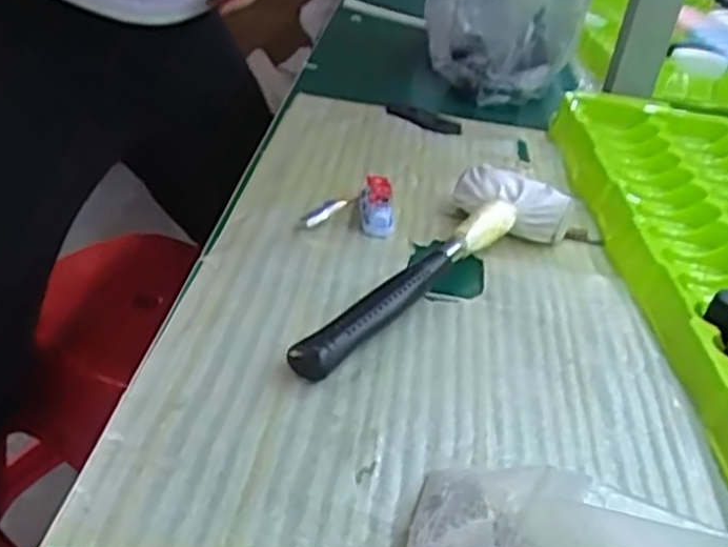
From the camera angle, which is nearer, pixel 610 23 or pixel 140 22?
pixel 140 22

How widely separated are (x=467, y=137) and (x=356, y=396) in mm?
368

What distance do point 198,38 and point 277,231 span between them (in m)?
0.440

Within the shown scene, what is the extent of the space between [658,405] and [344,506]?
178 millimetres

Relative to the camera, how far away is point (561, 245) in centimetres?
54.5

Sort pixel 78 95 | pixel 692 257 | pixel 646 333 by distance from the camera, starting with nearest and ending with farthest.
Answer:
pixel 646 333
pixel 692 257
pixel 78 95

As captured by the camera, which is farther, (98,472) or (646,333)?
(646,333)

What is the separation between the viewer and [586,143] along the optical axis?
2.157ft

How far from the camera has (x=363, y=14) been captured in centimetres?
103.6

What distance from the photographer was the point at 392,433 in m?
0.364

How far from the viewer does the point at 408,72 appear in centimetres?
89.9

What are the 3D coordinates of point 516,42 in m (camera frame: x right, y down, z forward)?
(0.139, -0.212, 0.753)

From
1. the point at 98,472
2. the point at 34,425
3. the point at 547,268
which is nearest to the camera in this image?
the point at 98,472

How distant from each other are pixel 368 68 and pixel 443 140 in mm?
301

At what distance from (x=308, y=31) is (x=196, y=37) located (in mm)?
1351

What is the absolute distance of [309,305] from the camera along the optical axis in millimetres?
440

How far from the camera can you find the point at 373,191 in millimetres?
540

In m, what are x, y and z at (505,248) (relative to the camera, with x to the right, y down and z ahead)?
(0.091, -0.016, 0.524)

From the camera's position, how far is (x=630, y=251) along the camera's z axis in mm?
521

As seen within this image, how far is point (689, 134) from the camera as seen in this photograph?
73.5cm

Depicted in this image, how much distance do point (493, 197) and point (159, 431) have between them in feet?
0.935

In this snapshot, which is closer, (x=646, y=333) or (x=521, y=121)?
(x=646, y=333)

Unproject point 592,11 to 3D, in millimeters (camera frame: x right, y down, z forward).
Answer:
(305, -351, 1102)
